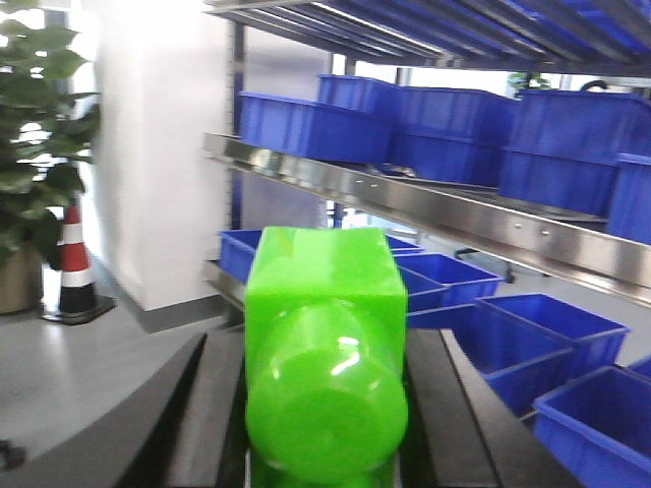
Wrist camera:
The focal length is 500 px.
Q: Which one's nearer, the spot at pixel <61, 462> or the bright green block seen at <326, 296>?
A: The spot at pixel <61, 462>.
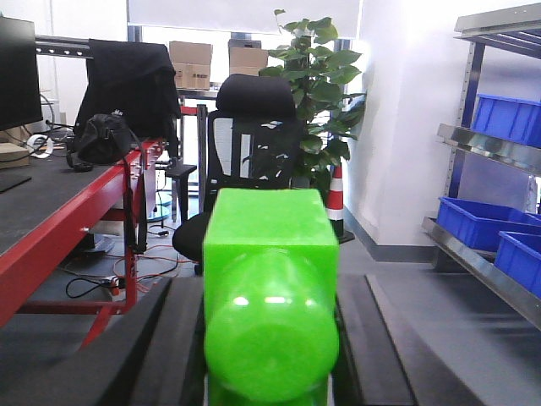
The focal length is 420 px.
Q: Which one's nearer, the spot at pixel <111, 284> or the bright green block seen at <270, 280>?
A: The bright green block seen at <270, 280>.
